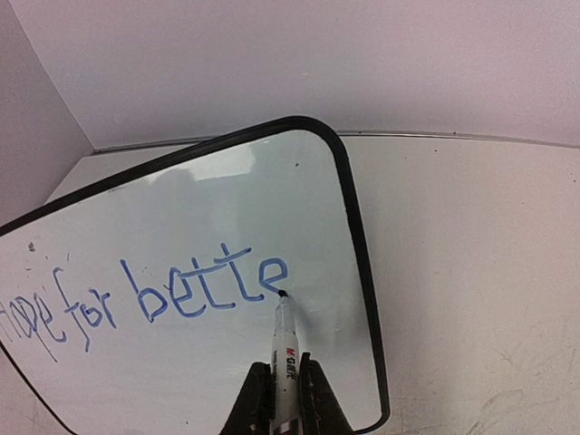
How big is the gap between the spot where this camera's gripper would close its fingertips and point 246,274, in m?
0.054

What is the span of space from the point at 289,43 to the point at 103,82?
43.0cm

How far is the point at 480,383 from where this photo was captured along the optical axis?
7.78 inches

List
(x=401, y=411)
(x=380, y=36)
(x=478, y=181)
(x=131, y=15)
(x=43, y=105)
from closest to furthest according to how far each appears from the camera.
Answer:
(x=401, y=411) < (x=478, y=181) < (x=380, y=36) < (x=131, y=15) < (x=43, y=105)

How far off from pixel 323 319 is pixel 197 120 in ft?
1.776

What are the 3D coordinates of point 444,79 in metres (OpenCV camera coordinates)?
(0.236, -0.204, 0.384)

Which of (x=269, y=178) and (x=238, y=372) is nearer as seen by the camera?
(x=269, y=178)

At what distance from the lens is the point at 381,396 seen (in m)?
0.152

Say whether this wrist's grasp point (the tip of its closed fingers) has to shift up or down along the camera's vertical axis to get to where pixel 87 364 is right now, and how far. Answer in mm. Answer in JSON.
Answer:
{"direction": "down", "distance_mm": 46}

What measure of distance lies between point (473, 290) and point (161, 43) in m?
0.585

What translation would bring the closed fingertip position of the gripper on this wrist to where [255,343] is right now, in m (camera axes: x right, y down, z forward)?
(-0.016, 0.011, 0.055)

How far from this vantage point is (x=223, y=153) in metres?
0.120

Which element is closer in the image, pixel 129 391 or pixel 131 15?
pixel 129 391

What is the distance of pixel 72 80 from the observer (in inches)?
22.68

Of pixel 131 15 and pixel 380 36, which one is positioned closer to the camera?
pixel 380 36

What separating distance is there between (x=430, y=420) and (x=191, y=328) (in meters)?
0.197

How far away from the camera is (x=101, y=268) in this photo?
13.9cm

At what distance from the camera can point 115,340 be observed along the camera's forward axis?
15.5cm

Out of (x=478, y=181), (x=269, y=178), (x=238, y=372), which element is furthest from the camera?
(x=478, y=181)

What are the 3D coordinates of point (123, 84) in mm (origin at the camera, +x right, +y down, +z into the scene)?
(-333, -281, 556)

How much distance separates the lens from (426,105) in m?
0.427

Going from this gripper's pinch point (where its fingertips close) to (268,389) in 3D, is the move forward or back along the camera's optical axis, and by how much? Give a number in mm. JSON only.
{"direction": "back", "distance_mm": 18}

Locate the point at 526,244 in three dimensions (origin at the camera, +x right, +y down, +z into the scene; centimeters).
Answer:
(26.2, 2.7, 26.6)

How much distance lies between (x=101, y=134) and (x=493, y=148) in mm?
848

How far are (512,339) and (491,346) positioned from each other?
0.89 inches

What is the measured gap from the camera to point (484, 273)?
26.2cm

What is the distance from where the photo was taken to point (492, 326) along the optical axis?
0.742ft
